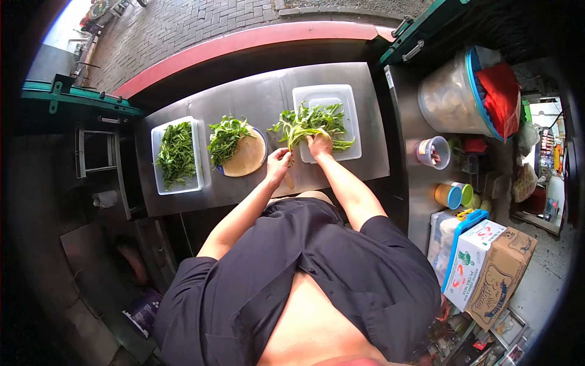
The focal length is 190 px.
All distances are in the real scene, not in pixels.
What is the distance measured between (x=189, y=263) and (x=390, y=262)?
0.36 meters

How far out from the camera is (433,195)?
2.629ft

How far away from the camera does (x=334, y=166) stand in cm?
60.7

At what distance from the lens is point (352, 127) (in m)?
0.79

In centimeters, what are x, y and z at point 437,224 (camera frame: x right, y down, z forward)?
(75.3, 21.9, 75.3)

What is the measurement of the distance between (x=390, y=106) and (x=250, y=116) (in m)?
0.82

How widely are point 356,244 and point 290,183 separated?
21.93 inches

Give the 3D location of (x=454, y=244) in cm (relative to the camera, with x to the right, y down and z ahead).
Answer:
(73.9, 28.5, 58.7)

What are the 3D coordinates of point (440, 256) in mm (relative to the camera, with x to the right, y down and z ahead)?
(805, 408, 735)

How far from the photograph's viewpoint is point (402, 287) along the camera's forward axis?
0.624 feet

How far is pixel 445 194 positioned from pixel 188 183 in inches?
51.71

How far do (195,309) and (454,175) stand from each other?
1.25m

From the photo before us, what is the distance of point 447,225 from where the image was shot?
0.68 meters

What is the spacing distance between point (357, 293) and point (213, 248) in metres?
0.35

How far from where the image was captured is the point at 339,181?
1.816 ft

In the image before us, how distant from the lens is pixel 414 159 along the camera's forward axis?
76.9 centimetres

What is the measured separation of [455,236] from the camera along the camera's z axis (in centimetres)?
58.3

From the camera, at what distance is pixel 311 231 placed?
357 millimetres
